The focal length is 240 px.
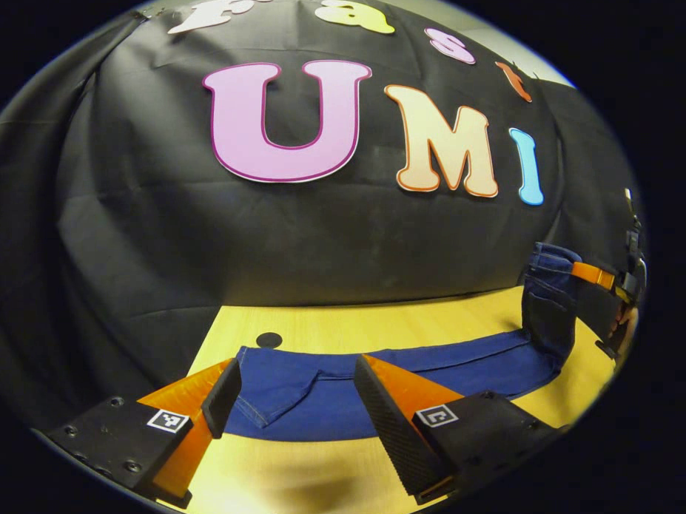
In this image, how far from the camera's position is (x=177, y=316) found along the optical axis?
506 mm

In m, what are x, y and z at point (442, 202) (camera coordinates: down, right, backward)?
(-0.140, 0.234, -0.500)

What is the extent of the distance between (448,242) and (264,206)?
43.6 centimetres

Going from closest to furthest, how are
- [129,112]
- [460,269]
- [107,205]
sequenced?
[129,112], [107,205], [460,269]

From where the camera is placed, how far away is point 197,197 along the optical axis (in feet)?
1.316

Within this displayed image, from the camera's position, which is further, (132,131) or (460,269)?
(460,269)

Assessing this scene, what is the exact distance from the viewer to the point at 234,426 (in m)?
0.225

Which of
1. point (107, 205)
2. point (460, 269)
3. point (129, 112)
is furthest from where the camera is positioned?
point (460, 269)

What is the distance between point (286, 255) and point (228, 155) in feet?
0.871

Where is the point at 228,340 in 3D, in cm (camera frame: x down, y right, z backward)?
(20.4, -23.5, -42.9)

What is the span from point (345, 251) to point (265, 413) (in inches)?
15.20

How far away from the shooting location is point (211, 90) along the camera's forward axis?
307mm

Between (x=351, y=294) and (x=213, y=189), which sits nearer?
(x=213, y=189)

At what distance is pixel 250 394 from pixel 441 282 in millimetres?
536

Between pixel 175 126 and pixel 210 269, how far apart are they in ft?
1.252

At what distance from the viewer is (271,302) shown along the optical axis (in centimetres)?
54.3

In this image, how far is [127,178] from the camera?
33.5 centimetres

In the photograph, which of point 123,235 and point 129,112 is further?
point 123,235

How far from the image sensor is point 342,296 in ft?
1.852

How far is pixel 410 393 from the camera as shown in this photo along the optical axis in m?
0.096

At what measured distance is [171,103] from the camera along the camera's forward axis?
0.966 ft

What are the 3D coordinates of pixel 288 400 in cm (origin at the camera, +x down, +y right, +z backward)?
(24.9, -7.2, -29.3)

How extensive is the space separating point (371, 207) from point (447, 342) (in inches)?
14.78
